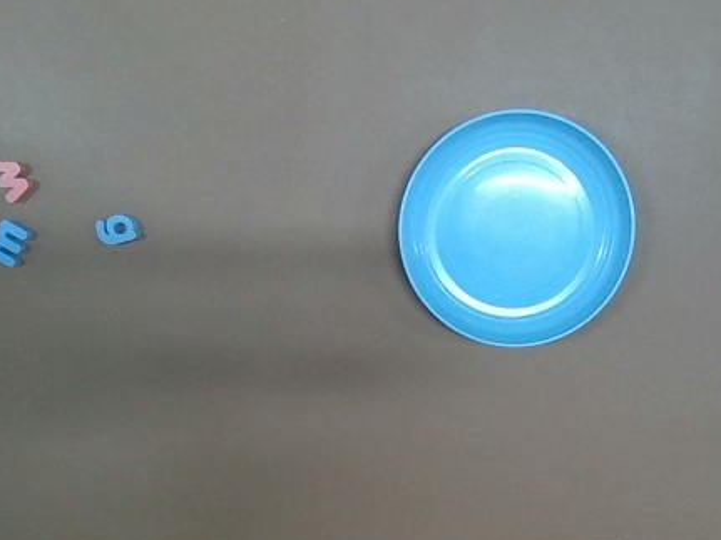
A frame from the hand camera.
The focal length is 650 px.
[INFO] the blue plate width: 7.7 inches
